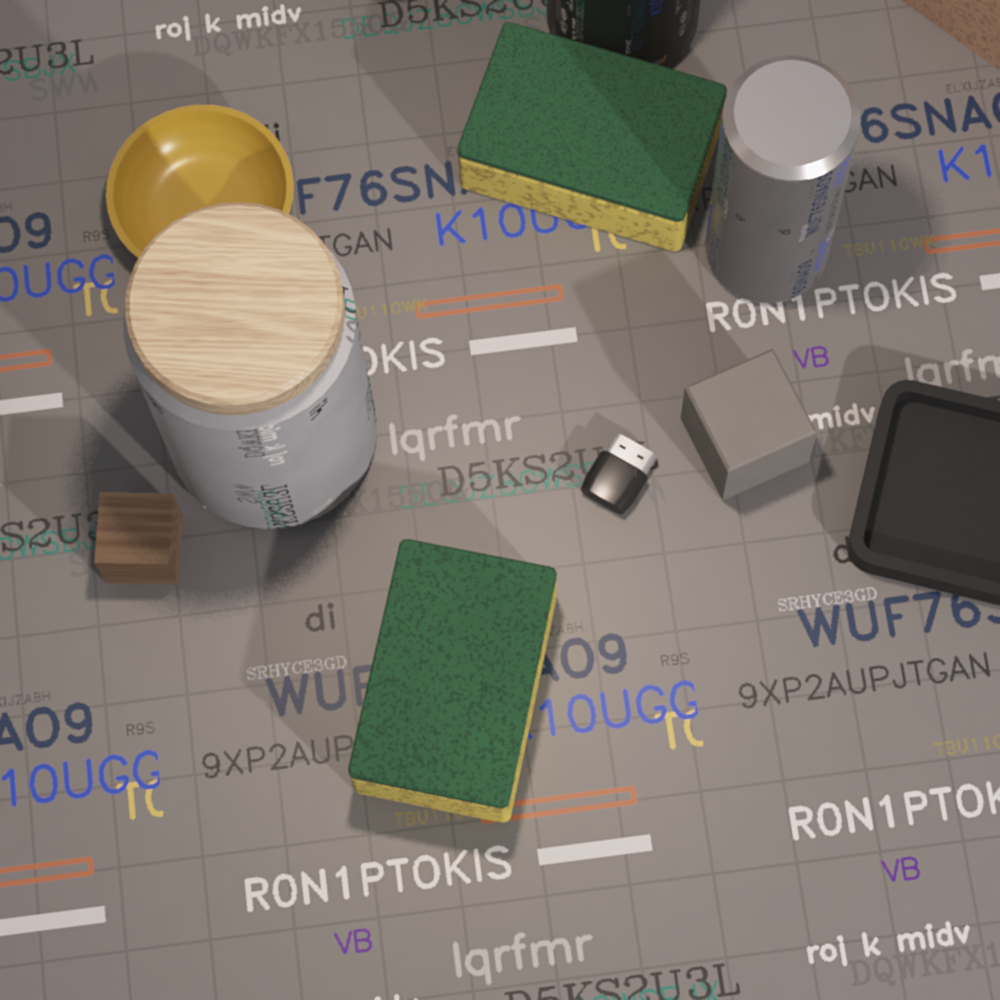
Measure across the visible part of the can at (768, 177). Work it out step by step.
Real size ≈ 5.1 cm
Endpoints: (715, 170), (844, 188)
Apparent size = √((844 - 715)² + (188 - 170)²) = 130 px
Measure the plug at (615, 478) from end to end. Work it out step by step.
Real size ≈ 3.1 cm
Endpoints: (601, 503), (637, 443)
Apparent size = √((637 - 601)² + (503 - 443)²) = 70 px
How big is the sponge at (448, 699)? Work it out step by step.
Real size ≈ 10.4 cm
Endpoints: (426, 806), (479, 553)
Apparent size = √((479 - 426)² + (806 - 553)²) = 258 px
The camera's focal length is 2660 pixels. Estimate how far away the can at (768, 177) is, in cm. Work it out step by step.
Depth = focal length × real size / apparent size = 2660 × 5.1 / 130 = 104.4 cm
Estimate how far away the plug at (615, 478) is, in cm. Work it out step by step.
Depth = focal length × real size / apparent size = 2660 × 3.1 / 70 = 117.8 cm
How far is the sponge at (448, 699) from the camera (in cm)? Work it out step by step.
Depth = focal length × real size / apparent size = 2660 × 10.4 / 258 = 107.2 cm
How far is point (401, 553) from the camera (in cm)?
107.3
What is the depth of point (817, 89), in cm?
102.4
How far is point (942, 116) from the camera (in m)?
1.17
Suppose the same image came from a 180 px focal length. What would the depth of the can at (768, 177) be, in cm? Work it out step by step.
Depth = focal length × real size / apparent size = 180 × 5.1 / 130 = 7.1 cm
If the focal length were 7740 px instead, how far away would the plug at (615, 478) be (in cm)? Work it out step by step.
Depth = focal length × real size / apparent size = 7740 × 3.1 / 70 = 342.8 cm
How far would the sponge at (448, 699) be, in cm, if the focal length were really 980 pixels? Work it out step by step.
Depth = focal length × real size / apparent size = 980 × 10.4 / 258 = 39.5 cm
